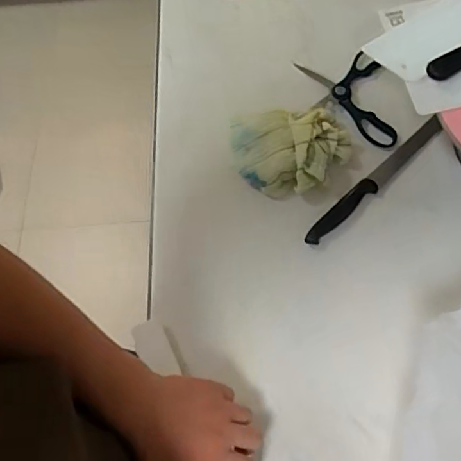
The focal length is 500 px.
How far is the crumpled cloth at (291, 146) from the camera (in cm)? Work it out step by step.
Endpoints: (231, 148), (352, 148)
Physical size ≈ 16.4 cm
Apparent size = 352 - 231 = 121 px
Depth = focal length · physical size / apparent size = 500 · 16.4 / 121 = 67.8 cm
